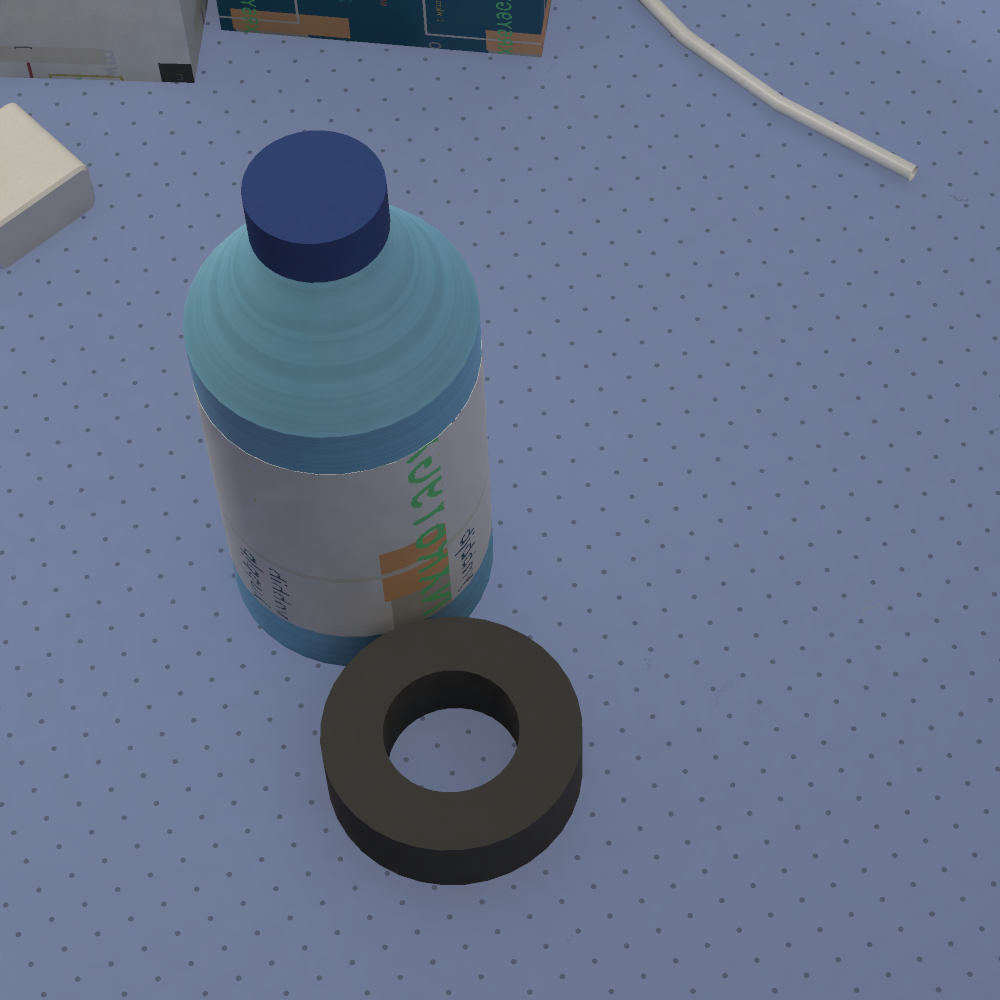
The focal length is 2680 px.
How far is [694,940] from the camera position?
2.018 feet

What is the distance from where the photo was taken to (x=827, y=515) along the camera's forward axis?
0.676 meters

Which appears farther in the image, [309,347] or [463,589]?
[463,589]

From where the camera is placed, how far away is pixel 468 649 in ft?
2.087

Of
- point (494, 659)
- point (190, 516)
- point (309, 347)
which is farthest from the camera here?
point (190, 516)

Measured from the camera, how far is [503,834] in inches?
24.01

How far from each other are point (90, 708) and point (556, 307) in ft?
0.542

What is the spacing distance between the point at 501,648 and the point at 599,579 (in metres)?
0.043

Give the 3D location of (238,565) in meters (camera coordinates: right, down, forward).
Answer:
(-0.063, 0.016, 0.647)

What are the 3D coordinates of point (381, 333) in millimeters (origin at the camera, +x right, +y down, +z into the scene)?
(-25, -35, 565)

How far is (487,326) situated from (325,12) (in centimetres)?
11.2

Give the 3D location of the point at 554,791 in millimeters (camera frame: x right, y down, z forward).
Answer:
(13, 67, 615)

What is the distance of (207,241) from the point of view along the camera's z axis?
2.389 feet

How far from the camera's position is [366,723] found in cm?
62.6

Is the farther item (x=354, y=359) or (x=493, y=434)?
(x=493, y=434)

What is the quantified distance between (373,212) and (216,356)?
0.174 ft

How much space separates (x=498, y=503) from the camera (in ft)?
2.232

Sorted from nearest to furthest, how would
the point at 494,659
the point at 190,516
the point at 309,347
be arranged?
the point at 309,347, the point at 494,659, the point at 190,516

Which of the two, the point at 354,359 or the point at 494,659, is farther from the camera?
the point at 494,659

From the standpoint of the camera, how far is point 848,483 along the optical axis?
681mm

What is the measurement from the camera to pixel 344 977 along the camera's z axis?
613mm

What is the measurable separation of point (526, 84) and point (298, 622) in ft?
0.632

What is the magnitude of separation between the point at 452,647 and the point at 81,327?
150 millimetres
